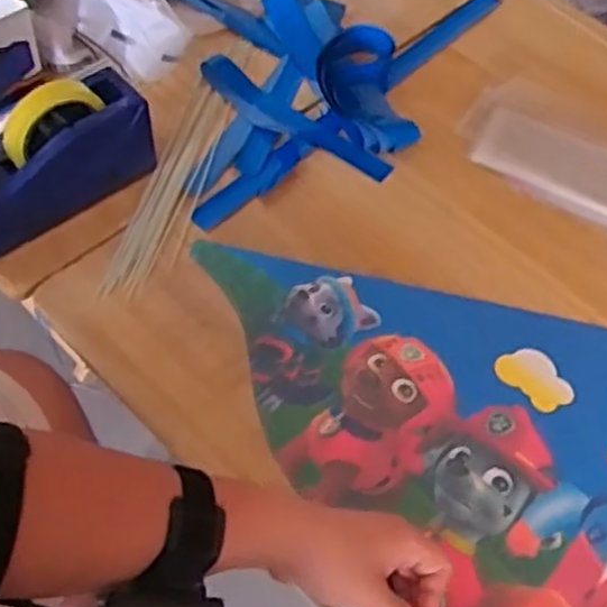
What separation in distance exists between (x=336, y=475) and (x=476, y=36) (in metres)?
0.59

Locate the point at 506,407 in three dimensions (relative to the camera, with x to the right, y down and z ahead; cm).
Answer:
(17.6, 9.0, 70.9)

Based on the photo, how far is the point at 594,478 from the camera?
68.0cm

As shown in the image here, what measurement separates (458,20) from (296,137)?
0.29 m

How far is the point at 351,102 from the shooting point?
2.975 feet

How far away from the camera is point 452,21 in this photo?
3.259 ft

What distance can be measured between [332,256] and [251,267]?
88 mm

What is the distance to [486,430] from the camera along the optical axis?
0.69 metres

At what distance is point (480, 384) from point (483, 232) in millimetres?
177

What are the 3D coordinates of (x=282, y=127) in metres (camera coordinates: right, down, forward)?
(-0.023, -0.191, 0.872)

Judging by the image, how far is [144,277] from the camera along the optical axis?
29.99 inches

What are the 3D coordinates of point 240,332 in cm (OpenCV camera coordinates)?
(-5.6, 2.5, 71.8)

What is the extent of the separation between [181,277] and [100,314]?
0.09 metres

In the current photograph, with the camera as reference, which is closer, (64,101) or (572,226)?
(64,101)

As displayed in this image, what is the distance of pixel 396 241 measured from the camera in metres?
0.82

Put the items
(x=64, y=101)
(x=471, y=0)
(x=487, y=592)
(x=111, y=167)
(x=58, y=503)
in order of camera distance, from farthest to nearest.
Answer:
(x=471, y=0) > (x=111, y=167) > (x=64, y=101) > (x=487, y=592) > (x=58, y=503)

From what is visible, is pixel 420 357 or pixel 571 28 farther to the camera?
pixel 571 28

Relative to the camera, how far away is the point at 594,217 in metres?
0.84

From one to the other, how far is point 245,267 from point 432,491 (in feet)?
0.88

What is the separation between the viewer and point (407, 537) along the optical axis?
1.886 feet

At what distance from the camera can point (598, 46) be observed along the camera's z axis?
3.291 feet

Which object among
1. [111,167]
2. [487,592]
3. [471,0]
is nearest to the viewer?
[487,592]

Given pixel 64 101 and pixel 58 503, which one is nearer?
pixel 58 503
